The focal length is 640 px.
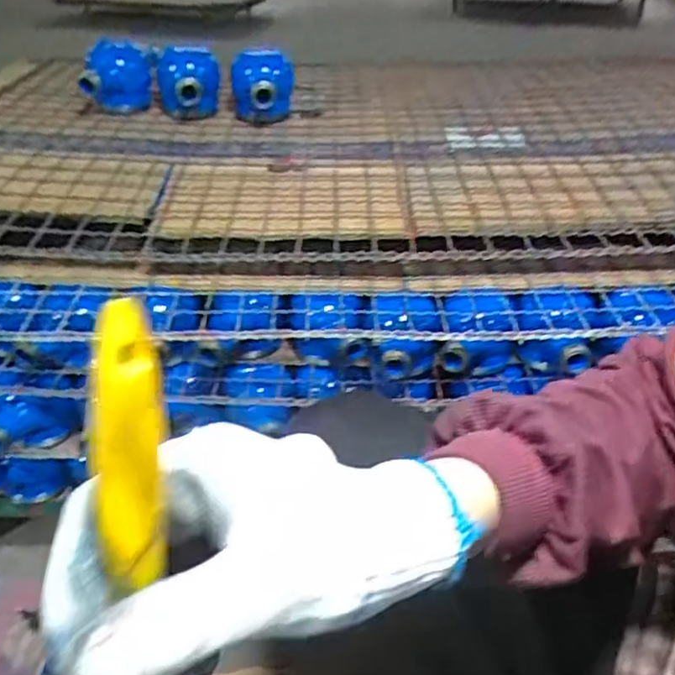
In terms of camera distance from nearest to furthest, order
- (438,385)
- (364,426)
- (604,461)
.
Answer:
(604,461) → (364,426) → (438,385)

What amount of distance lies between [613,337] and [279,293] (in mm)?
363

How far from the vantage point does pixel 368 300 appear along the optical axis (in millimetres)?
724

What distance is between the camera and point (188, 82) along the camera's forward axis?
0.84m

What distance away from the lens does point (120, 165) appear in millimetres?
751

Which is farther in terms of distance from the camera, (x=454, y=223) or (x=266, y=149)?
(x=266, y=149)

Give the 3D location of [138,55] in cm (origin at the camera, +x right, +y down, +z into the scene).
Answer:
(-25.9, -36.5, 82.9)

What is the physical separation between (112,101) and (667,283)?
0.75 m

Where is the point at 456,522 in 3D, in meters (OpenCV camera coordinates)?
(0.045, 0.070, 0.241)

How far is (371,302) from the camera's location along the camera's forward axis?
0.71 metres

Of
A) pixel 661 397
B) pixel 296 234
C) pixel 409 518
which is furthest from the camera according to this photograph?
pixel 296 234

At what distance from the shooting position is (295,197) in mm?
697

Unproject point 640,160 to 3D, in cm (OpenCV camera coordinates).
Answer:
(36.4, -21.3, 77.4)

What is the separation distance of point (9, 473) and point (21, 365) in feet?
0.48

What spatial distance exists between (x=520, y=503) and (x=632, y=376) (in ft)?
0.36

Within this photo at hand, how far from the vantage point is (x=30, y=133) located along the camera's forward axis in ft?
2.64

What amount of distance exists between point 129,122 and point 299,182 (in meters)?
0.30

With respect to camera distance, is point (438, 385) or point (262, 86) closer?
point (438, 385)

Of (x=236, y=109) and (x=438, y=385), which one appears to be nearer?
(x=438, y=385)

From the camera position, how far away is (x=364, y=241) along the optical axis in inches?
26.43

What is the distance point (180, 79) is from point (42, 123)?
18.8cm

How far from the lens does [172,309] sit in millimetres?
688

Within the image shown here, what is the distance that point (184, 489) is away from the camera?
0.20 m
